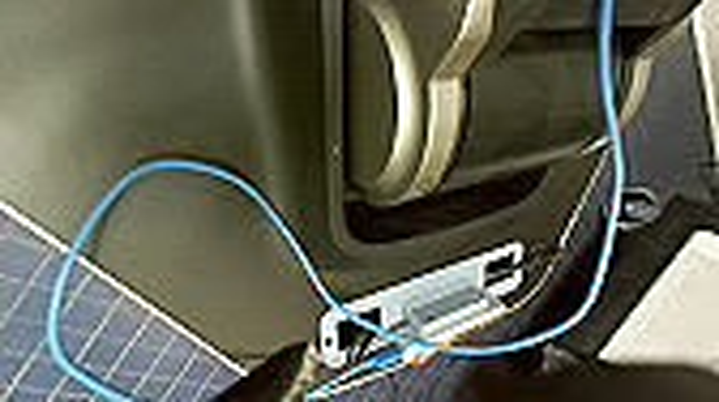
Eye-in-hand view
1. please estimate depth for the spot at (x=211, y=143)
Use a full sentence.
From where the picture was taken, the spot at (x=211, y=143) is about 0.214 meters away.
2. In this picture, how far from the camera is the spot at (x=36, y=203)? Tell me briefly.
The camera depth at the spot at (x=36, y=203) is 0.184 meters.
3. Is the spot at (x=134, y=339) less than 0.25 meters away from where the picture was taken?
no
